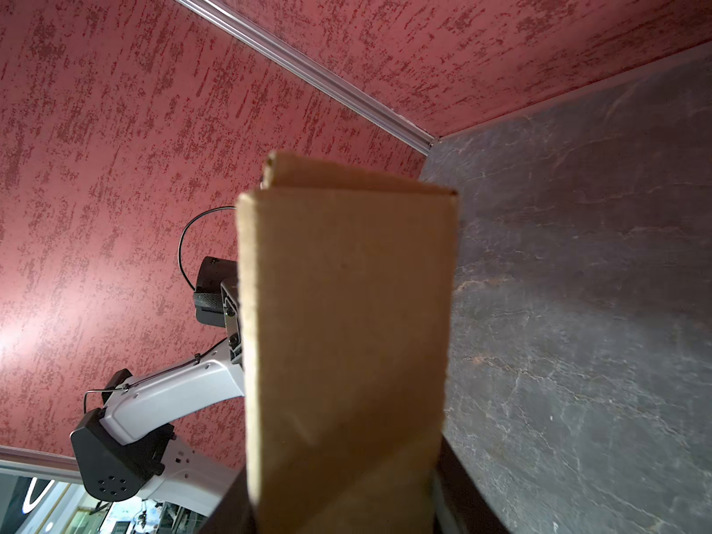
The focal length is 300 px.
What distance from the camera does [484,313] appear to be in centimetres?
41.7

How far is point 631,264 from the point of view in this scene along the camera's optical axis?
0.28 m

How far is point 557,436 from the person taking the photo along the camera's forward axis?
0.951 ft

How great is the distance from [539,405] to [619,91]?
34.2 cm

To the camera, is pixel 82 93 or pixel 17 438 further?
pixel 17 438

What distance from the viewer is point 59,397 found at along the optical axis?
666 millimetres

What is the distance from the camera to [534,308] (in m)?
0.35

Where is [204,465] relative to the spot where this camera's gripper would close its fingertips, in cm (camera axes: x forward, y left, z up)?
(33.7, 21.6, -22.0)

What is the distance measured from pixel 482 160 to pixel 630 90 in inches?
8.50

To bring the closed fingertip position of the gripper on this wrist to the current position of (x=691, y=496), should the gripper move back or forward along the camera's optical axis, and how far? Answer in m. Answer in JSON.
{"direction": "forward", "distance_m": 0.113}

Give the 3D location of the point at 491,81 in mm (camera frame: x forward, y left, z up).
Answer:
(490, -220, 284)

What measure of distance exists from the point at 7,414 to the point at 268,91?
888 mm

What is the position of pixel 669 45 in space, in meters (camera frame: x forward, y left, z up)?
(0.324, -0.332, 0.221)

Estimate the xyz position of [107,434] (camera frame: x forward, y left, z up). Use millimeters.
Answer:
(351, 296, -187)

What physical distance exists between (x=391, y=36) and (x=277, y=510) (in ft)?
1.92

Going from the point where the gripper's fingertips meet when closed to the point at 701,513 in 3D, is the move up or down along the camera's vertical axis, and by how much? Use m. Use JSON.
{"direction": "down", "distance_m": 0.100}

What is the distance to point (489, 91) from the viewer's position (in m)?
0.52

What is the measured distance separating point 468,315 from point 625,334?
187 mm

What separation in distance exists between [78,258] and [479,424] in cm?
81.6

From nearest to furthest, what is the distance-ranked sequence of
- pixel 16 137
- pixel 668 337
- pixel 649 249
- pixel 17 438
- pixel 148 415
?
pixel 668 337 < pixel 649 249 < pixel 148 415 < pixel 16 137 < pixel 17 438

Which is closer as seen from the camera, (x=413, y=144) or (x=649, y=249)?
(x=649, y=249)

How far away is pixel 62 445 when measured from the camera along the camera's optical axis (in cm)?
68.8

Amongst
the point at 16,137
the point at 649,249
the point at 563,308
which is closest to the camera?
the point at 649,249

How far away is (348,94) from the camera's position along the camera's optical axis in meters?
0.71

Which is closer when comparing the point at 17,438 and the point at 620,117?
the point at 620,117

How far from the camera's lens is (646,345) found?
0.26 m

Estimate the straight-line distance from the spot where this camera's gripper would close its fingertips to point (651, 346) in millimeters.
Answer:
289
